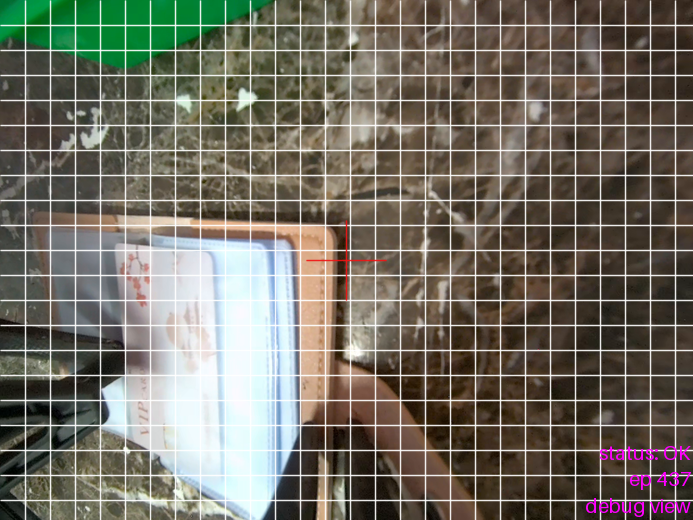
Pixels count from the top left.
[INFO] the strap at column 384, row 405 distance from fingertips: 2.3 centimetres
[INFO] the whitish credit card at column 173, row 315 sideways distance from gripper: 5.9 centimetres to the left
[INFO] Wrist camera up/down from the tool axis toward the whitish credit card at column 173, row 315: Up
